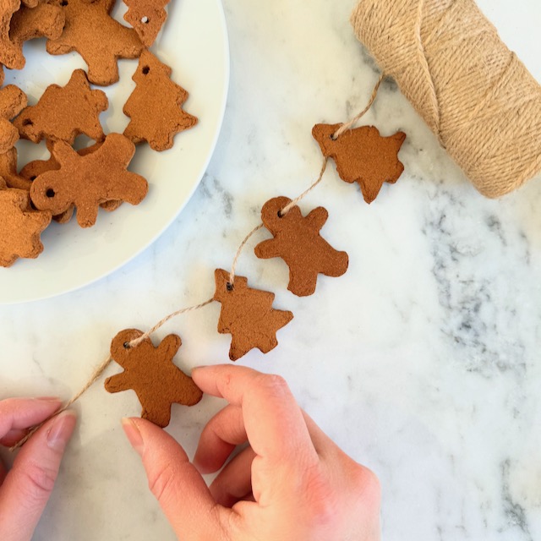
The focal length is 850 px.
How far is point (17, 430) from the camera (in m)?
0.53
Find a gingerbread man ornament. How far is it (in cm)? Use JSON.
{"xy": [151, 375], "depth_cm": 52.1}
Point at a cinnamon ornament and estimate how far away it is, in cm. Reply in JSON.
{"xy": [90, 179], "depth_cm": 49.8}
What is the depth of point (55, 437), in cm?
52.3
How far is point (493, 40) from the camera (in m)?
0.48
